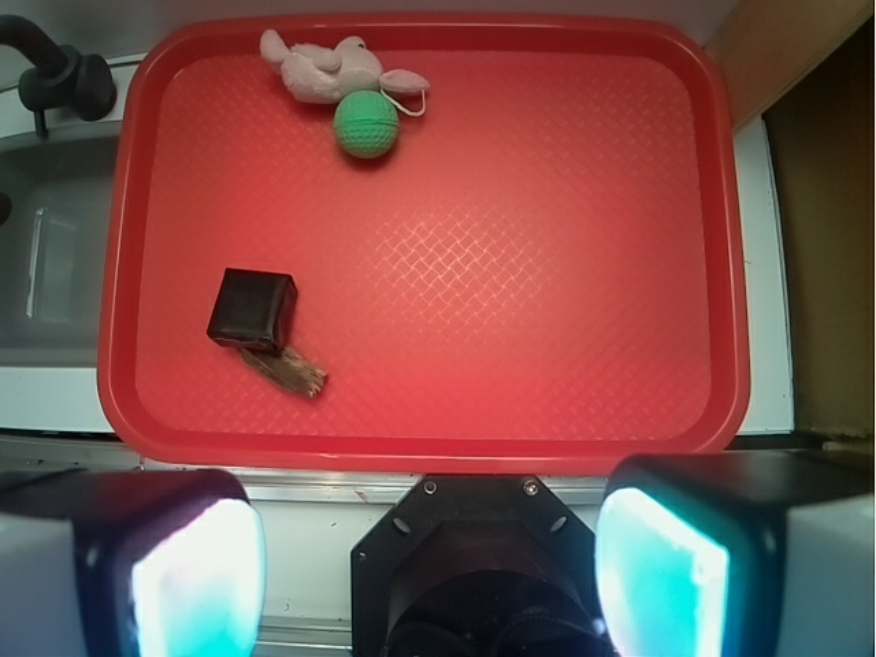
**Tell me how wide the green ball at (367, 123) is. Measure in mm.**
About 42 mm, judging by the image.

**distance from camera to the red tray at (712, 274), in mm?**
293 mm from the camera.

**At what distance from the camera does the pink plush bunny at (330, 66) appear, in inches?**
Around 11.4 in.

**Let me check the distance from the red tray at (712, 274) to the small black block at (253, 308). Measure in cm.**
I'd say 29.8 cm.

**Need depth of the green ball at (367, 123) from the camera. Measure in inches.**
11.4 in.

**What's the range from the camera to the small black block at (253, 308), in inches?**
I'd say 10.7 in.

